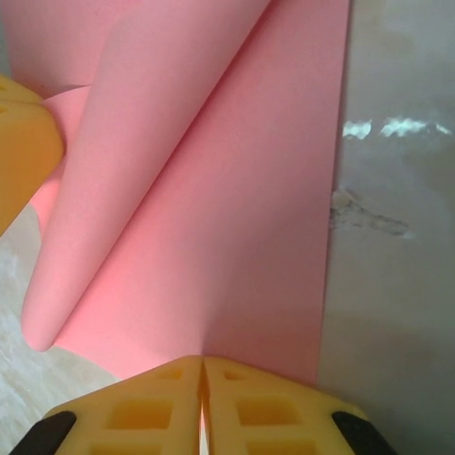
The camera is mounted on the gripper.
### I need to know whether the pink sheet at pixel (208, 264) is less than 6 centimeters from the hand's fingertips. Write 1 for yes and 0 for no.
1

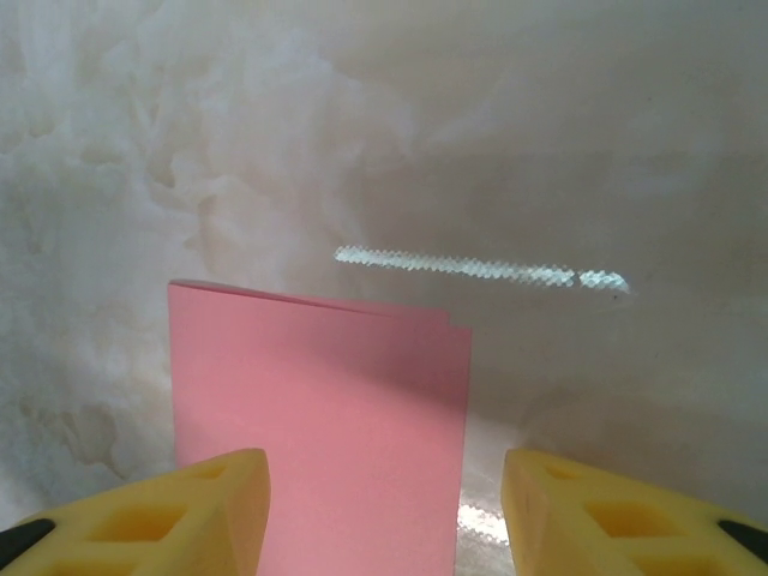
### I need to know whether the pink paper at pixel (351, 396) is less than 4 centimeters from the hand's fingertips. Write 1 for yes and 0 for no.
1

